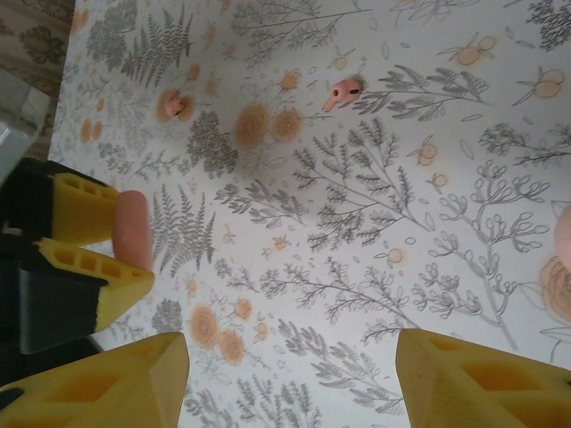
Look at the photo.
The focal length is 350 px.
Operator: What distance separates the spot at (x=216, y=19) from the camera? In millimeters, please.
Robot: 359 mm
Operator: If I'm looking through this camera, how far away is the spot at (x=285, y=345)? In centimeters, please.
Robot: 27.5 cm
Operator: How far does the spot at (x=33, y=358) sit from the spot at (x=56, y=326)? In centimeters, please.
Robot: 37.1 cm
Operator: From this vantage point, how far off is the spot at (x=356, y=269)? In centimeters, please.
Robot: 24.3 cm
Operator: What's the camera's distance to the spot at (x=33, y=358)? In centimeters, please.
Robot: 44.3 cm
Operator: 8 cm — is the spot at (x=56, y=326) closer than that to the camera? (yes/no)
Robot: no
